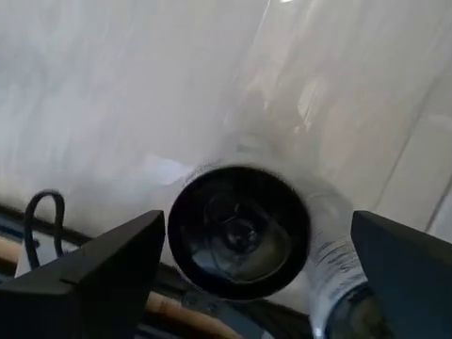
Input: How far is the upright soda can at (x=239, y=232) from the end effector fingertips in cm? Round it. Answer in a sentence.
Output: The straight-line distance between the gripper tips and the upright soda can at (x=239, y=232) is 1 centimetre.
